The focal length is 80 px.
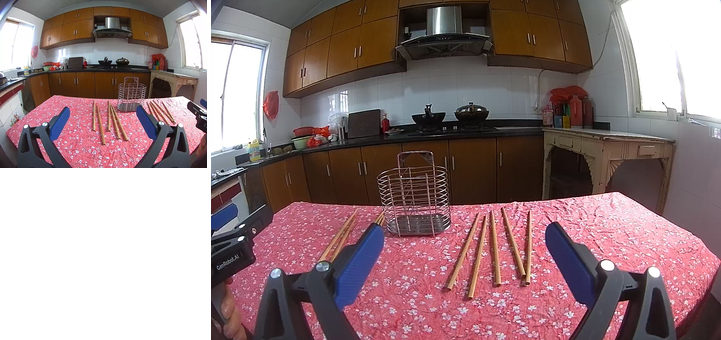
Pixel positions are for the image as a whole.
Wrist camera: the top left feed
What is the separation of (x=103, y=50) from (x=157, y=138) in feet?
6.947

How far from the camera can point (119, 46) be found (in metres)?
1.910

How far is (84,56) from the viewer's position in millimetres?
2008

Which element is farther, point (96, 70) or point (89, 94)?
point (89, 94)

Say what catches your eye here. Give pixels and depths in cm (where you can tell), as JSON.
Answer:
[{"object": "bench", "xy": [77, 146], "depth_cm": 18.0}, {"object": "wire rack", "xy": [132, 94]}]

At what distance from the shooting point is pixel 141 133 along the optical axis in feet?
0.740

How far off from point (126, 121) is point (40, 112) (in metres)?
0.441

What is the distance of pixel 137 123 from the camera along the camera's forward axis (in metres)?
0.286

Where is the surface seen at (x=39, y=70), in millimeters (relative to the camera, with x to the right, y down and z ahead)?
(-1809, -380, 1692)

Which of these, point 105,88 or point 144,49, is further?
point 144,49

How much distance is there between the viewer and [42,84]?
4.437ft

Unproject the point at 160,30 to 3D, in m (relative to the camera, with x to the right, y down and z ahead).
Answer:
(1.563, -1.464, 1.373)

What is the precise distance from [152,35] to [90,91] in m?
2.037

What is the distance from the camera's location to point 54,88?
162.9 centimetres

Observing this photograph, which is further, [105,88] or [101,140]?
[105,88]

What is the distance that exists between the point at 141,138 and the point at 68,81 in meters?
1.638

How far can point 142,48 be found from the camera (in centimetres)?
188.5

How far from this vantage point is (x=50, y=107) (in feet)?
1.254
